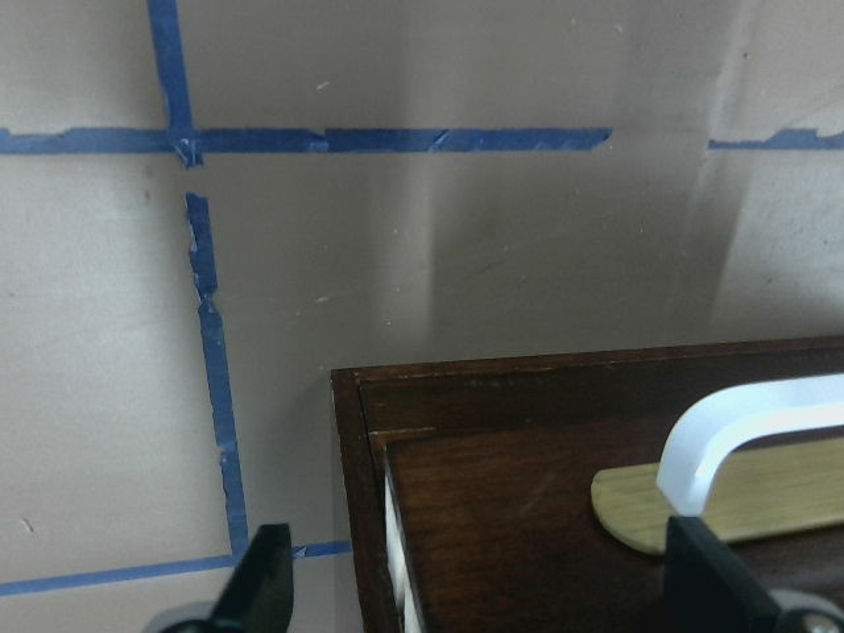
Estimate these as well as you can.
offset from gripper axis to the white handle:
8 cm to the right and 2 cm up
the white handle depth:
19 cm
